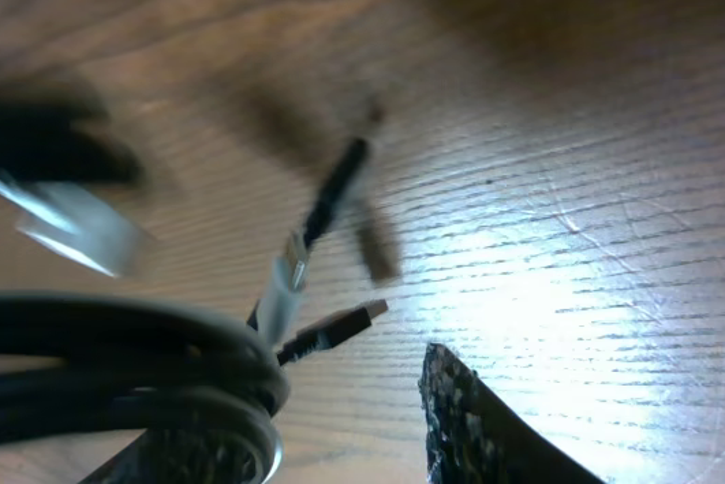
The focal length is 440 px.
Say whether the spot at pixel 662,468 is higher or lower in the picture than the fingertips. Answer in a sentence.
In the picture, the spot at pixel 662,468 appears lower than the fingertips.
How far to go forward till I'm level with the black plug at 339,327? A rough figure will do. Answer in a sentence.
Ignoring sideways offset, the black plug at 339,327 is ahead of the fingertips along the approach axis by 3 in.
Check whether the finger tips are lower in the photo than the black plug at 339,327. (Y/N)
Y.
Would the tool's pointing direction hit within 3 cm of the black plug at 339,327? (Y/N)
N
